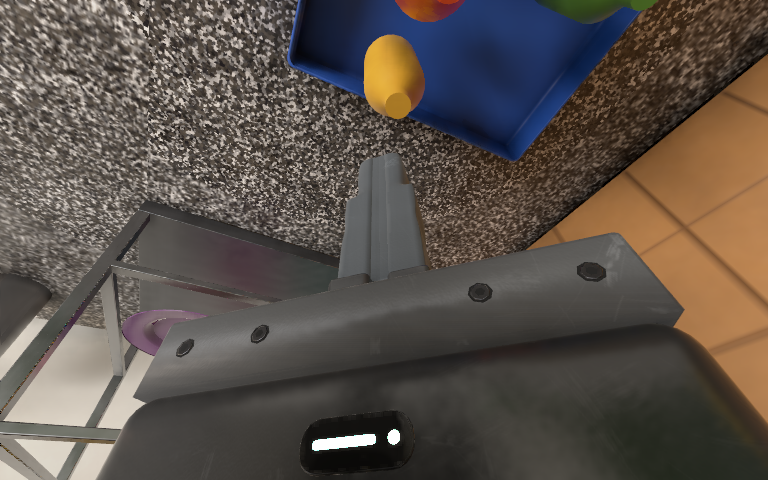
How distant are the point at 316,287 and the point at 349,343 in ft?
2.27

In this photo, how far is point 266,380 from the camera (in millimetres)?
65

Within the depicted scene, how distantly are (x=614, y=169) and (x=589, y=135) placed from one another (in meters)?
0.10

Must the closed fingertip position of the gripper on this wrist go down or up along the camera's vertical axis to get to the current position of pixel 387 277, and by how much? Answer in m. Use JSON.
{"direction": "down", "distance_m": 0.043}

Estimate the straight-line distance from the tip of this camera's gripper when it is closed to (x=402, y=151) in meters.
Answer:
0.39

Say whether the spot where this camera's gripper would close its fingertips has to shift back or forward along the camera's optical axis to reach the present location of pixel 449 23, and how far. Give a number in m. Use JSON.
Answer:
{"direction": "forward", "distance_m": 0.240}

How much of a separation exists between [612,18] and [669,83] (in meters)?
0.17

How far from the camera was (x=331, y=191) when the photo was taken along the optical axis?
0.57m

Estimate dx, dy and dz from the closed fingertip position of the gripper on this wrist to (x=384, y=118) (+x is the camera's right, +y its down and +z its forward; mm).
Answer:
(0, -156, 328)

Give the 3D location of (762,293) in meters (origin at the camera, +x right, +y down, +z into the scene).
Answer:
(0.435, 0.061, 0.355)

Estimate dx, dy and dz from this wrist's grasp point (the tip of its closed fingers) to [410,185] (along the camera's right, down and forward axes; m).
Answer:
(0.010, 0.011, -0.032)

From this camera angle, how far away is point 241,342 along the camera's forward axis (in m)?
0.07

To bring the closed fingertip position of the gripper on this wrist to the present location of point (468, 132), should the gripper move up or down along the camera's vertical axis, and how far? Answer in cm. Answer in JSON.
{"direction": "up", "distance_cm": 13.5}

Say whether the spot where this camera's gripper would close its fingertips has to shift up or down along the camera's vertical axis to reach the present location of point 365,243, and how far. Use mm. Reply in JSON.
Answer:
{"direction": "down", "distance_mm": 34}

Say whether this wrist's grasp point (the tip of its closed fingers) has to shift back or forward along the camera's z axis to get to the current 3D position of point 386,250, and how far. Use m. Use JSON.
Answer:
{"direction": "back", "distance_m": 0.053}

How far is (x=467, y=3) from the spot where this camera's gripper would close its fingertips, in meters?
0.36

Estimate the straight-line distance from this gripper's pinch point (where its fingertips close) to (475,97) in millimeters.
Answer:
380

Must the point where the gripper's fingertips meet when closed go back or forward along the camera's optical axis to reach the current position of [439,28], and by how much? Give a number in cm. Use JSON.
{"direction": "forward", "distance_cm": 24.3}

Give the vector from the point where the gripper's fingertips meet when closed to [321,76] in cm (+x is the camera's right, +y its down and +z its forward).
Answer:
(-7.9, -17.3, 23.6)

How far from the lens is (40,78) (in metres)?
0.42
